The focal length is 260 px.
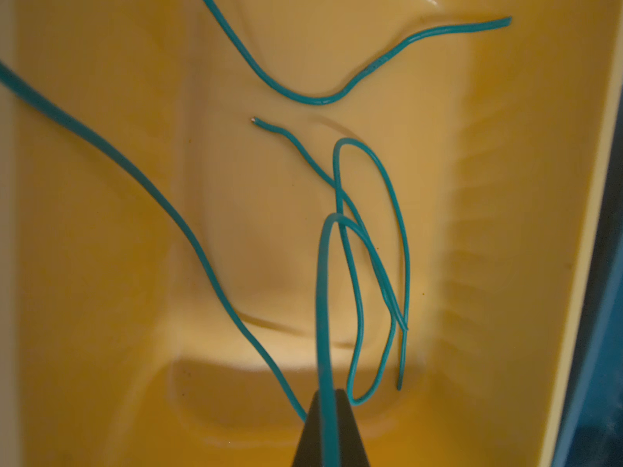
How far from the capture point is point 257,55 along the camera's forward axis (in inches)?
5.20

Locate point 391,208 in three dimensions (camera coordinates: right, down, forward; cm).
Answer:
(4.7, -1.3, 15.0)

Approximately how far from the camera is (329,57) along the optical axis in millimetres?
138

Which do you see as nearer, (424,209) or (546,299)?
(546,299)

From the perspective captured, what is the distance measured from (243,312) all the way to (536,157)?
157 millimetres

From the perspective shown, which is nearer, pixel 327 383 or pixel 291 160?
pixel 327 383

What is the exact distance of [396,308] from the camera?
0.153 m

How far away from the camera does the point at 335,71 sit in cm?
13.9

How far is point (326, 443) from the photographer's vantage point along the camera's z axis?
2.33 inches

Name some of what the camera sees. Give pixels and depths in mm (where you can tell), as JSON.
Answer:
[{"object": "teal cable", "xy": [321, 302]}, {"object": "yellow tray", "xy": [507, 242], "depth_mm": 125}]

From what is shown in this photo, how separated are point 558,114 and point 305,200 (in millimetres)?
117

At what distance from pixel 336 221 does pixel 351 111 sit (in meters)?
0.055

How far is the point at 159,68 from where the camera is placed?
12.1 centimetres

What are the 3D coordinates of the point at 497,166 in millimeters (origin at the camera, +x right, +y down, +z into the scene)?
(96, -32, 133)

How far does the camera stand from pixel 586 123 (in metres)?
0.101

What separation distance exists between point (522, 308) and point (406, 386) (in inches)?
3.24

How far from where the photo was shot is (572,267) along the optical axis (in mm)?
99

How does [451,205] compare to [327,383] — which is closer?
[327,383]
